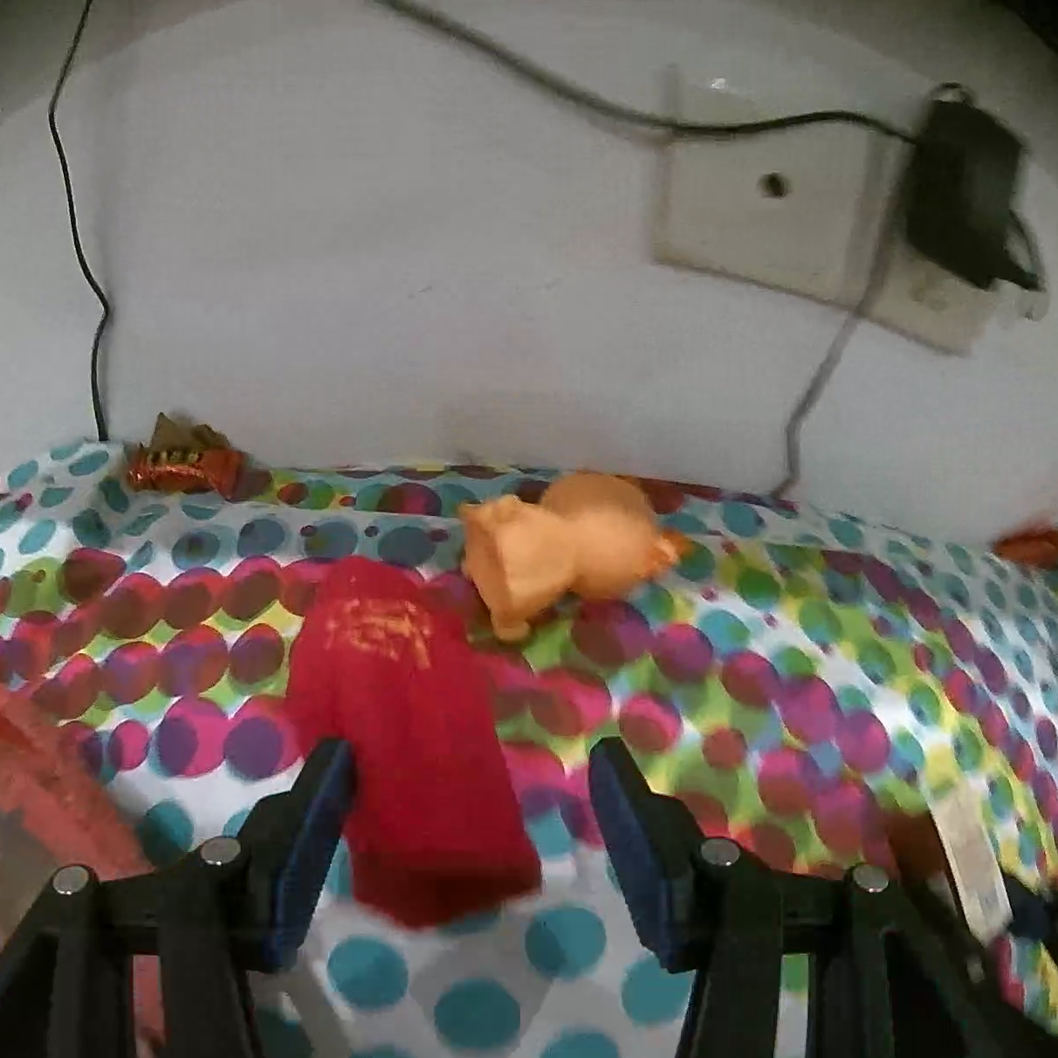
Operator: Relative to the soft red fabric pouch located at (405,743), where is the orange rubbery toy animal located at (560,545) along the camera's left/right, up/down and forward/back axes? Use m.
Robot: Right: 0.046 meters, up: 0.054 meters, forward: 0.051 meters
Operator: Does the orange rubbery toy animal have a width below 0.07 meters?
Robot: Yes
